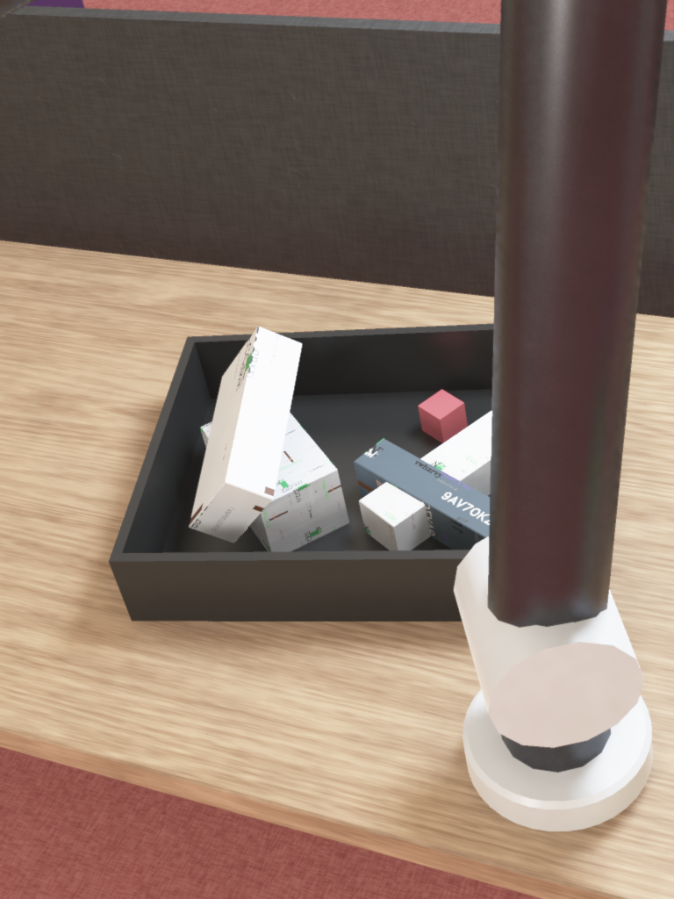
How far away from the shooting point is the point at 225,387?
1.347 meters

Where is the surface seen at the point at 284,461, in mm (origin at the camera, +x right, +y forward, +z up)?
(-46, 1297, -10)

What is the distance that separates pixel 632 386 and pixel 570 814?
0.491m

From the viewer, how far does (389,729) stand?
3.773 feet

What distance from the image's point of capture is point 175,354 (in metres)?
1.558

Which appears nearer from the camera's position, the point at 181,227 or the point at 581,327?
the point at 581,327

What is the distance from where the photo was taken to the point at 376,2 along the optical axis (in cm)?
376.3

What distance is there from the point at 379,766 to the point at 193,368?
47.7cm

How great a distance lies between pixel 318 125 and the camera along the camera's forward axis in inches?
62.50

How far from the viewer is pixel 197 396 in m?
1.445

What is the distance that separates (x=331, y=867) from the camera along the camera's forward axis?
1916mm

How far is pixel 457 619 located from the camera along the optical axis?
1218 millimetres

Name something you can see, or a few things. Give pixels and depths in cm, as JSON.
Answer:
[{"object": "cube", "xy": [442, 416], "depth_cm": 136.2}]

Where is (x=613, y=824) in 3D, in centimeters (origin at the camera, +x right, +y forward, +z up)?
(19.6, 105.5, -26.6)

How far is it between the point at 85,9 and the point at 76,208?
0.272 meters

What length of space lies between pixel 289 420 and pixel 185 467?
0.421 feet

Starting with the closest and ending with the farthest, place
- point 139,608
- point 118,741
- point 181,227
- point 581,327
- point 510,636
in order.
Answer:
point 581,327 < point 510,636 < point 118,741 < point 139,608 < point 181,227

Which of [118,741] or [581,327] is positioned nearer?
[581,327]
